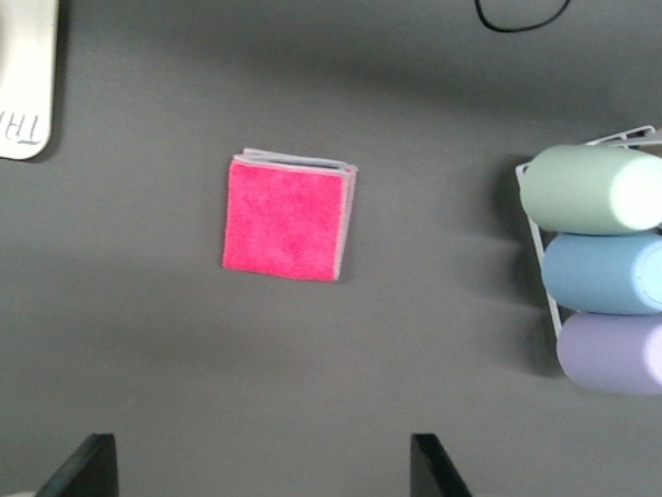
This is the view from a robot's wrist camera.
Would the pink cloth go between two walls 8.7 centimetres apart? Return a boolean. False
Along the viewing direction, how far away is the pink cloth, in centimeters? Round it. Don't use digits. Fifty centimetres
